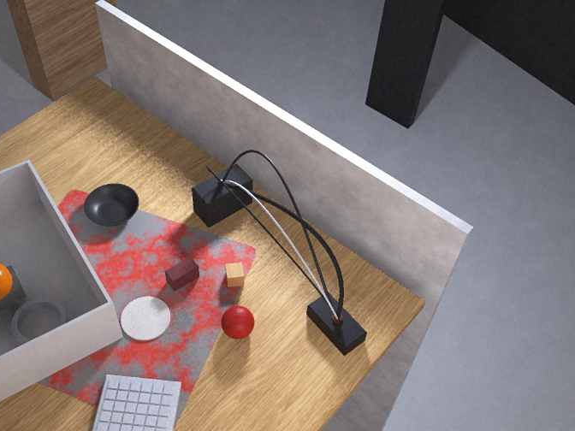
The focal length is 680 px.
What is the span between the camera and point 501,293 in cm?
238.7

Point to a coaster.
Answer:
(145, 318)

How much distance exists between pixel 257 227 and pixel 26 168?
18.52 inches

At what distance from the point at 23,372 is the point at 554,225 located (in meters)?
2.065

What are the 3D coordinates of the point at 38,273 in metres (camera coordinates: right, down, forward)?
(-0.476, 0.111, 1.293)

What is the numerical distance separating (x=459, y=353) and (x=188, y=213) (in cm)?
121.5

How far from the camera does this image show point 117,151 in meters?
1.501

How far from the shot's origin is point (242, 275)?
128.0 centimetres

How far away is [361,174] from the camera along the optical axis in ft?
4.200

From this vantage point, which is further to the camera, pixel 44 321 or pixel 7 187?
pixel 7 187

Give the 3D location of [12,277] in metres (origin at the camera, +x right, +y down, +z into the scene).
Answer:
(-0.488, 0.110, 1.197)

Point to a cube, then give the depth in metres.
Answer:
(234, 274), 1.280 metres

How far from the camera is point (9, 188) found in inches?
52.28

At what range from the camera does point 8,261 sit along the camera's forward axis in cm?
130.6

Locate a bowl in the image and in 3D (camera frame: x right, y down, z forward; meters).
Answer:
[111,204], at (-0.364, -0.022, 1.402)

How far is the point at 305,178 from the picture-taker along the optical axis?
4.631 feet

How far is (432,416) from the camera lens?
6.886ft

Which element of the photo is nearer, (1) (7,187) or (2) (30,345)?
(2) (30,345)

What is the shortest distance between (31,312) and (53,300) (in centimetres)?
5.0

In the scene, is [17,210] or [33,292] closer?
[33,292]
